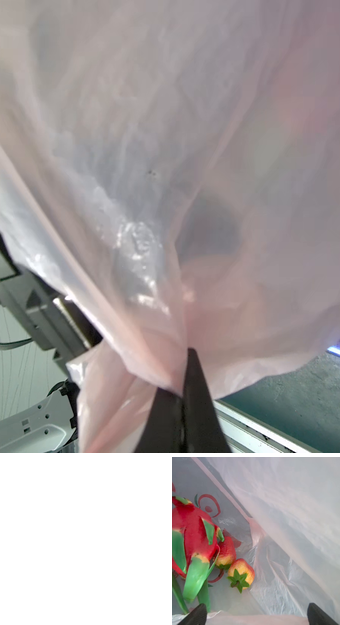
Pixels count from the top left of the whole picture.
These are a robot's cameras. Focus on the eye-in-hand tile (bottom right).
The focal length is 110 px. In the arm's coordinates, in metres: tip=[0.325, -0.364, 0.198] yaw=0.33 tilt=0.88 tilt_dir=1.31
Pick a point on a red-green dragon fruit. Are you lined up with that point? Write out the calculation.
Red-green dragon fruit: pixel (188, 543)
Going straight down, the gripper lands at: (210, 591)
Gap right in the picture ≈ -0.055 m
Gap up in the picture ≈ 0.075 m
Picture right, in the arm's axes = (cos(yaw), sin(yaw)) = (cos(0.33), sin(0.33)) = (0.946, 0.324)
Picture up, in the arm's axes = (-sin(yaw), cos(yaw)) = (-0.324, 0.946)
Move = gap right · picture right + gap up · picture up = -0.055 · (0.946, 0.324) + 0.075 · (-0.324, 0.946) = (-0.076, 0.053) m
New position = tip + move = (0.325, -0.364) + (-0.076, 0.053) = (0.249, -0.311) m
Length of the move = √((-0.076)² + 0.053²) = 0.093 m
Lined up (within 0.02 m)? 0.093 ≥ 0.02, so no
